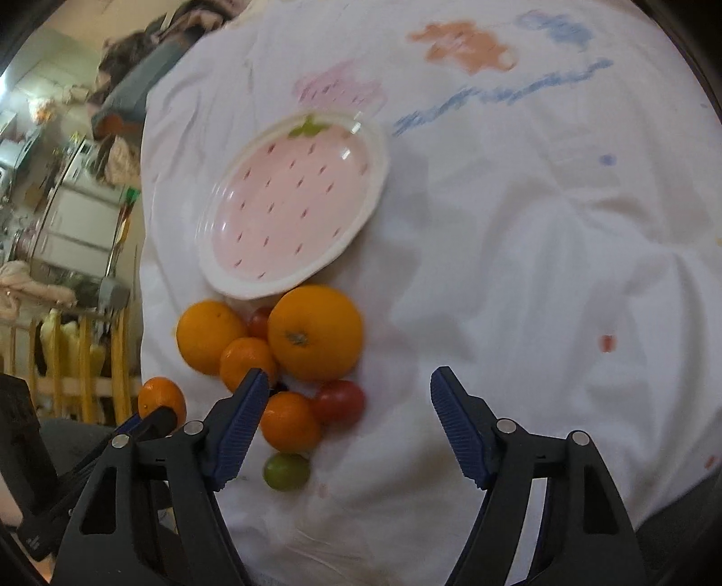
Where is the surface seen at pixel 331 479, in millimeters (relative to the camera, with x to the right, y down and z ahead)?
(-12, 114, 150)

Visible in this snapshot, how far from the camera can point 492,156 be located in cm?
15.4

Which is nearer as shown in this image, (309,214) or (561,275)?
(561,275)

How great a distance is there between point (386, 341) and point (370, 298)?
1.26 inches

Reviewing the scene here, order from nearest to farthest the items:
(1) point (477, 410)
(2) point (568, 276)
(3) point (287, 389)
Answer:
(1) point (477, 410) < (2) point (568, 276) < (3) point (287, 389)

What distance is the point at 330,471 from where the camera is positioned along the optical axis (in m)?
0.155

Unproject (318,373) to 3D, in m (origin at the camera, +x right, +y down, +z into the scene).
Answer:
(-0.019, 0.043, 0.159)

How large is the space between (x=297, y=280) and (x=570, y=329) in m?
0.171

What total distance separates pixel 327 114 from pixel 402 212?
5.37 inches

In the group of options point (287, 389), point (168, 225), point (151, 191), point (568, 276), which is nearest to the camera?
point (568, 276)

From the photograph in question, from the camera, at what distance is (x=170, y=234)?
28.0 centimetres

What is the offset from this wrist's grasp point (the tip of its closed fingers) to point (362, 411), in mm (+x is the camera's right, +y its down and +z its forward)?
(6, 32, 32)

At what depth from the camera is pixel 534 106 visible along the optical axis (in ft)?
0.497

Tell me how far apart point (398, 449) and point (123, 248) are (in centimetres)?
250.4

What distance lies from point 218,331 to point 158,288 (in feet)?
0.510

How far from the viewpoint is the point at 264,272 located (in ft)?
0.735

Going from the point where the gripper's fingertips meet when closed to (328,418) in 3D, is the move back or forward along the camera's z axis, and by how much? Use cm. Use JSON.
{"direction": "forward", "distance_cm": 3.0}

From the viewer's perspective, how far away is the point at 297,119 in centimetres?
24.0

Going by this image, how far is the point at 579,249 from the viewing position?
12.9cm

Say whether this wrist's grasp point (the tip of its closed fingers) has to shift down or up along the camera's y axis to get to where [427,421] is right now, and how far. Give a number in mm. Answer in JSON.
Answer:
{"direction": "down", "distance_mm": 30}

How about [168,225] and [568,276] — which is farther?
[168,225]

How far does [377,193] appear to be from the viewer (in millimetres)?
178

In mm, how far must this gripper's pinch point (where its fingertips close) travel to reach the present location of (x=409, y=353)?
47

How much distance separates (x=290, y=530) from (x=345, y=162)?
30.2 centimetres

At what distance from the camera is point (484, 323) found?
139mm

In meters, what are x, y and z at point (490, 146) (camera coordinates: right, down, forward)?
(0.099, -0.108, 0.156)
